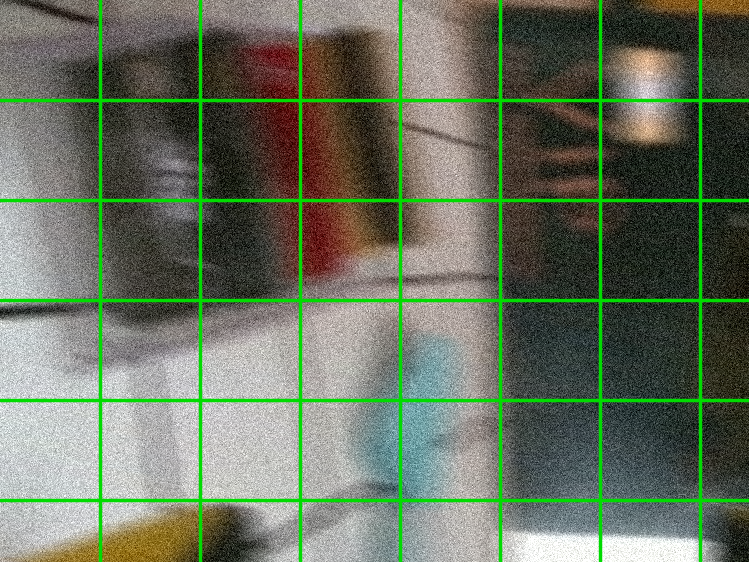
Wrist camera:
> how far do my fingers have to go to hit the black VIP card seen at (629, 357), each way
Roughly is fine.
right by 1 inch, then up by 0 inches, then forward by 1 inch
